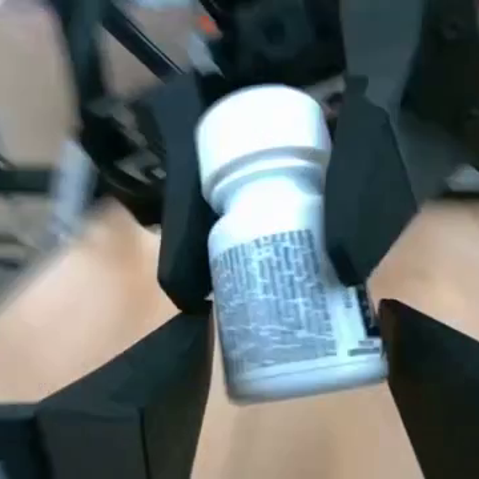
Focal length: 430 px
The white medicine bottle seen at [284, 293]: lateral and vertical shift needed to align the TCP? 0.5 cm to the left / 1.7 cm up
